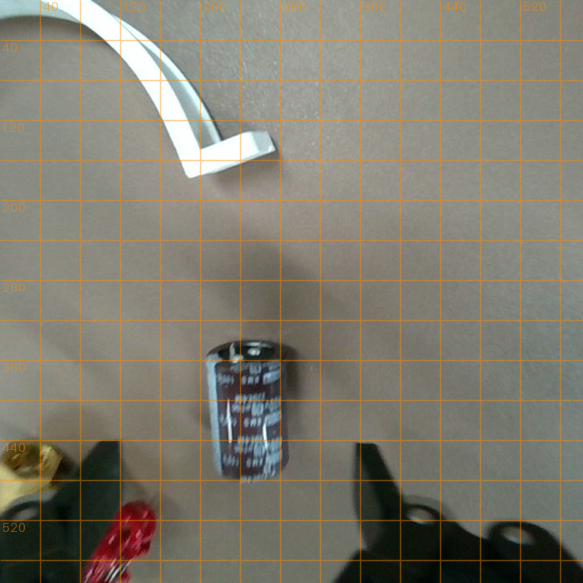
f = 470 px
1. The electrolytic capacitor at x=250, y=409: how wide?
28 millimeters or so.
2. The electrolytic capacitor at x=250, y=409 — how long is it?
I'd guess 53 millimeters.
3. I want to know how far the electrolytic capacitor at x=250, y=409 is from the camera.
I'd estimate 168 millimeters.
